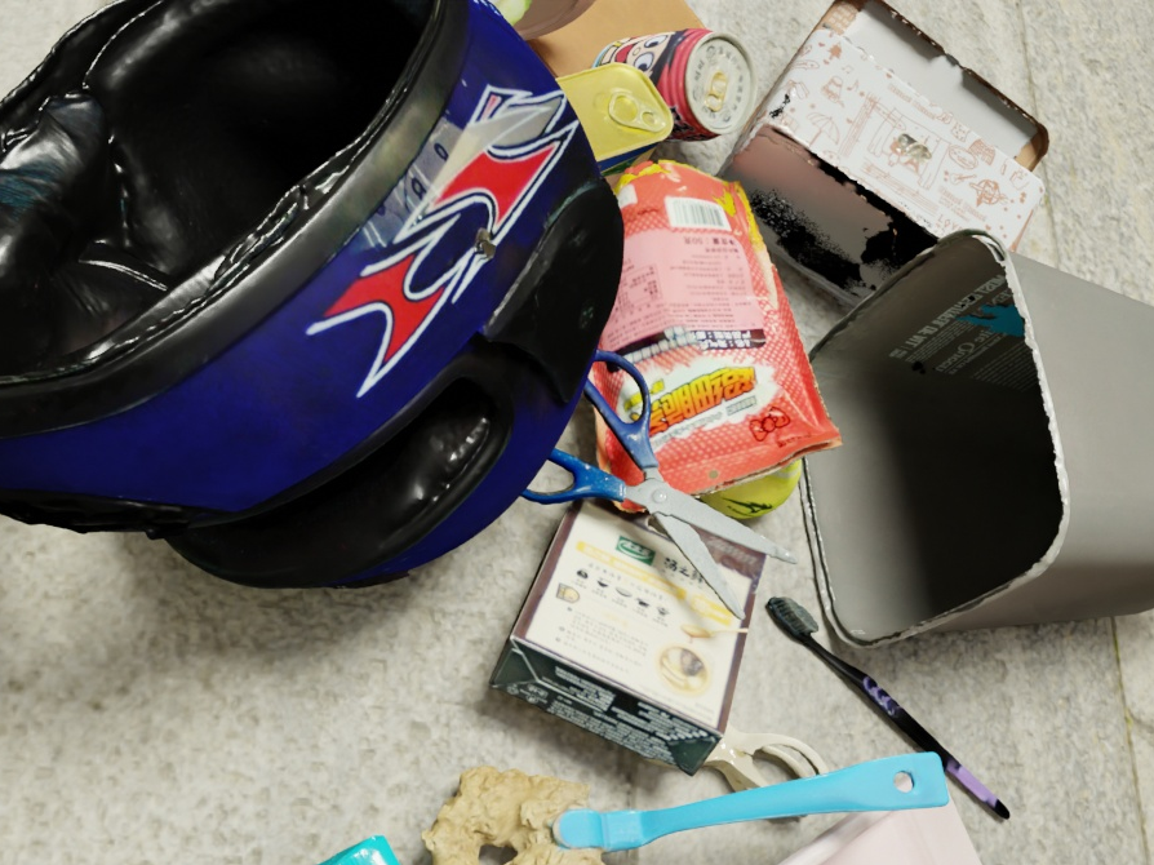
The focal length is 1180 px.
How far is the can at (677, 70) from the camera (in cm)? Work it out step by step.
Opposite edges: (593, 67), (752, 67)
Real span across the view ≈ 10.0 cm
Apparent span = 752 - 593 = 159 px
Depth = focal length × real span / apparent span = 1180 × 10.0 / 159 = 74.2 cm
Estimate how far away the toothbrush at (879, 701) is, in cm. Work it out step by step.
Opposite edges: (768, 599), (1010, 812)
Real span across the view ≈ 18.6 cm
Apparent span = √((1010 - 768)² + (812 - 599)²) = 322 px
Depth = focal length × real span / apparent span = 1180 × 18.6 / 322 = 68.2 cm
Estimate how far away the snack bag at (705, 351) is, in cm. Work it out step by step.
Opposite edges: (634, 167), (758, 487)
Real span across the view ≈ 19.5 cm
Apparent span = √((758 - 634)² + (487 - 167)²) = 343 px
Depth = focal length × real span / apparent span = 1180 × 19.5 / 343 = 67.1 cm
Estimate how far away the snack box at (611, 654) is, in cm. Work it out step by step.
Opposite edges: (528, 590), (738, 673)
Real span across the view ≈ 11.7 cm
Apparent span = √((738 - 528)² + (673 - 590)²) = 226 px
Depth = focal length × real span / apparent span = 1180 × 11.7 / 226 = 61.1 cm
